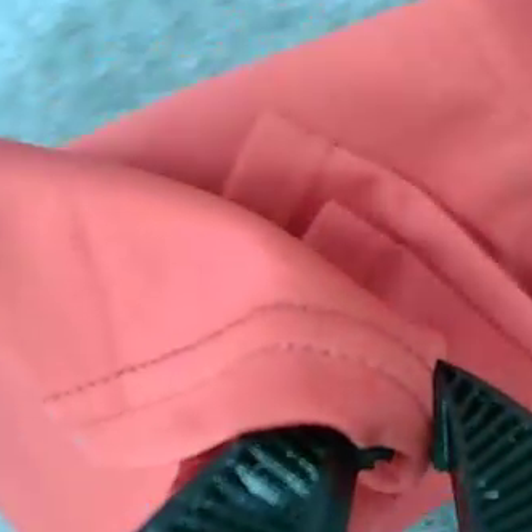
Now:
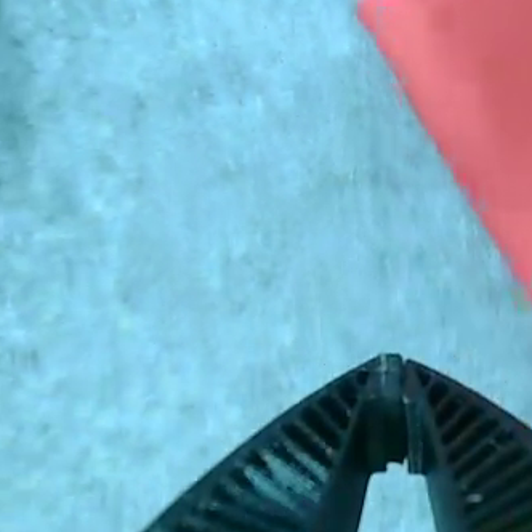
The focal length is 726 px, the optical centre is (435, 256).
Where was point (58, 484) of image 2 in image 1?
out of view
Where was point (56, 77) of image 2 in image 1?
out of view
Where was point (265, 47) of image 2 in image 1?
out of view
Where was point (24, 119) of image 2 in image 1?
out of view
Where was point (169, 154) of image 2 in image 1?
out of view
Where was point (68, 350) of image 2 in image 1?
out of view
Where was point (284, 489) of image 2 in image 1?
on the gripper
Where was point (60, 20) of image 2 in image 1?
out of view
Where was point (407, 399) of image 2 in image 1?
on the gripper
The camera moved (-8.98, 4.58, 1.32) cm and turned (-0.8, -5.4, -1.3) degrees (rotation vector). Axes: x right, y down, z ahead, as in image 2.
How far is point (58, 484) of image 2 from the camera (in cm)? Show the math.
Same point in image 1: out of view, so can't triangulate
Depth: about 20.3 cm
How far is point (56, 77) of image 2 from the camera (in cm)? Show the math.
Same point in image 1: out of view, so can't triangulate
Depth: about 18.3 cm
